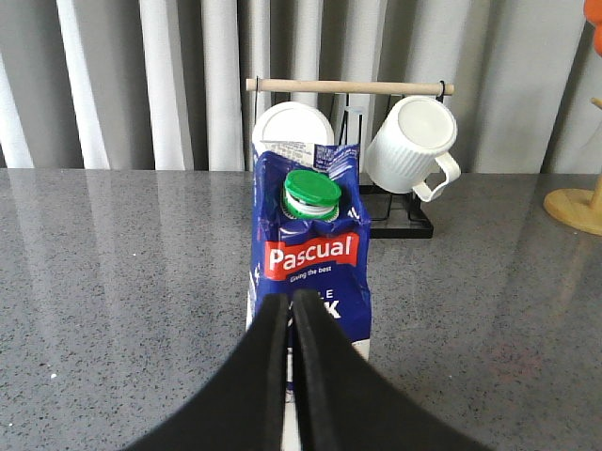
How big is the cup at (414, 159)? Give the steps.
Real span ~ 11.4 cm
Endpoints: (394, 192), (446, 108)
Apparent span = sqrt((446 - 394)**2 + (192 - 108)**2) = 99 px
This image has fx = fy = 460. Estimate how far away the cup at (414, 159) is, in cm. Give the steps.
Distance = focal length * real span / apparent span = 460 * 11.4 / 99 = 53.0 cm
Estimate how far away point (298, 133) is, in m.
0.48
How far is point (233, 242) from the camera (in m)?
0.54
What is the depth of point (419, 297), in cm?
46.9
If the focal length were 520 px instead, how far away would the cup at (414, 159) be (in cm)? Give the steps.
Distance = focal length * real span / apparent span = 520 * 11.4 / 99 = 59.9 cm
